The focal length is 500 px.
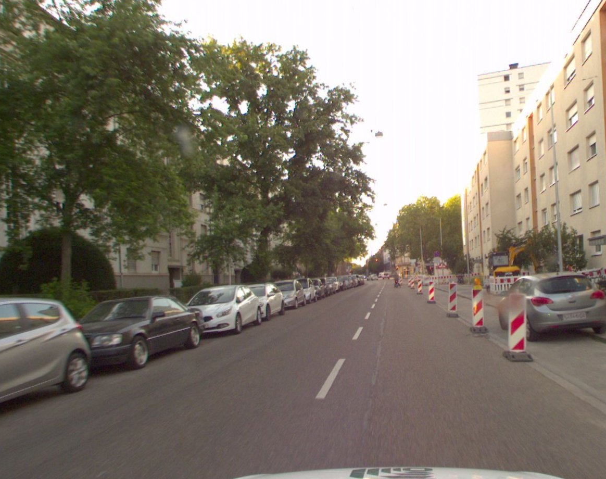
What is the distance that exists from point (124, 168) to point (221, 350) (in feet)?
22.1

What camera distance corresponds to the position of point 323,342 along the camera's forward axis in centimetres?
1171

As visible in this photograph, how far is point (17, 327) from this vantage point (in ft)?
23.9

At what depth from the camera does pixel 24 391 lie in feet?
23.1

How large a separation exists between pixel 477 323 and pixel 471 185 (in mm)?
64200

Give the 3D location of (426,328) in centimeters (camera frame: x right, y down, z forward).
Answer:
(364, 255, 1411)

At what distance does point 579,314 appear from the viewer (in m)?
9.84

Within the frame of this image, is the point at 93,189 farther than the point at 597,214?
No

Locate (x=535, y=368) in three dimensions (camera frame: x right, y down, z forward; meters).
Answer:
(3.79, 2.06, 7.59)

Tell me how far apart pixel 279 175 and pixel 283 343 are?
2583cm

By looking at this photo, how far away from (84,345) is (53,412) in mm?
1751

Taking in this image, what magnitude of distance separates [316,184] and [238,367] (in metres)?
30.7

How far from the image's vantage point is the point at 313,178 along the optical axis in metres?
41.0

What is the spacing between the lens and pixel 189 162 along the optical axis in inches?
646

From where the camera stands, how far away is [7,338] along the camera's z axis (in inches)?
271

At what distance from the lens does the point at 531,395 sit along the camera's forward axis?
5.87m

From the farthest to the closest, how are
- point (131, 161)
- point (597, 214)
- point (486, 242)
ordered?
point (486, 242)
point (597, 214)
point (131, 161)

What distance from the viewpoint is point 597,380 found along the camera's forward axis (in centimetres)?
628

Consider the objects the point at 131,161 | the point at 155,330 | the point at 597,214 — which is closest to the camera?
the point at 155,330

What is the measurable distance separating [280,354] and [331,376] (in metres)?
2.61

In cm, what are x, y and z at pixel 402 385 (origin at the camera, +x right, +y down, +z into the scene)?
(143, 203, 687)

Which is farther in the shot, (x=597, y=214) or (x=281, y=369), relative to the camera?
(x=597, y=214)

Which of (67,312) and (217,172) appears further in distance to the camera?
(217,172)
